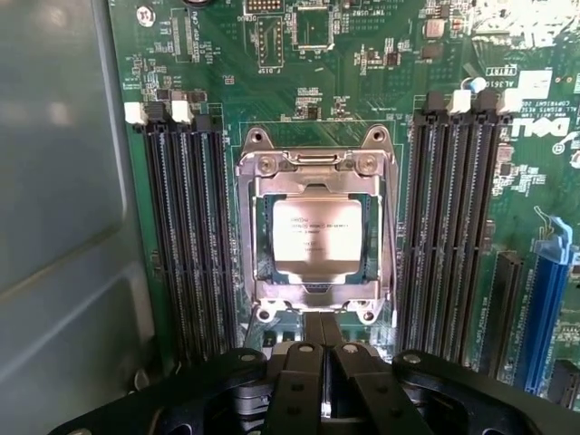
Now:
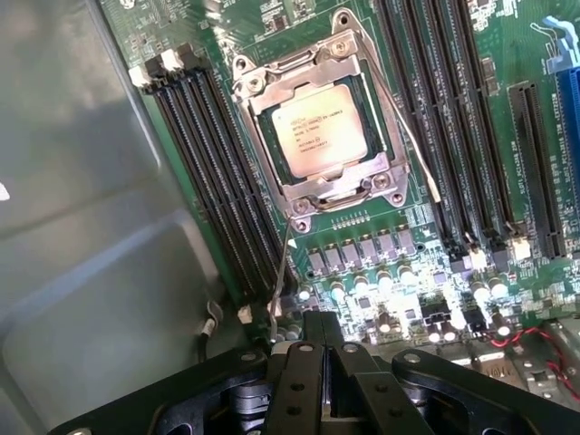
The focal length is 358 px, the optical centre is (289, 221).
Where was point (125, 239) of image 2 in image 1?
[66, 314]
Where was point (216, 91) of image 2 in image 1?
[219, 155]
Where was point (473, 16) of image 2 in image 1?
[493, 181]
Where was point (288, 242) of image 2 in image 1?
[244, 325]
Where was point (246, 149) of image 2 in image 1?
[231, 222]
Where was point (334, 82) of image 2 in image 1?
[349, 195]
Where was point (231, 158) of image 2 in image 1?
[211, 226]
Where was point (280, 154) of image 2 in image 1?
[267, 240]
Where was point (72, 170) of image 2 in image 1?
[23, 233]
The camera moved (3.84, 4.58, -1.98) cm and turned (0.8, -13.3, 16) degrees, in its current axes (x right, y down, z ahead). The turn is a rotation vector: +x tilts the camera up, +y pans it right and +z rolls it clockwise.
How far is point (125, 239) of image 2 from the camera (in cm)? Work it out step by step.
In image 1: (66, 314)
Lens distortion: small
Corrected for the turn = (66, 314) rotated by (-0.8, 13.3, -16) degrees = (197, 352)
Disparity in y = 352 - 239 = 113 px
Pixels from centre = 352 - 221 = 131 px
Depth = (focal length * move down - pixels from centre * move ahead) / disparity = (358 * 4.58 - 131 * (-1.98)) / 113 = (1639.64 - (-259.38)) / 113 = 1899.02 / 113 = 16.8 cm
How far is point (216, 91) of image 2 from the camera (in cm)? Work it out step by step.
In image 1: (219, 155)
Lens distortion: small
Corrected for the turn = (219, 155) rotated by (-0.8, 13.3, -16) degrees = (288, 171)
Disparity in y = 171 - 91 = 80 px
Pixels from centre = 171 - 221 = -50 px
Depth = (focal length * move down - pixels from centre * move ahead) / disparity = (358 * 4.58 - (-50) * (-1.98)) / 80 = (1639.64 - 99) / 80 = 1540.64 / 80 = 19.3 cm
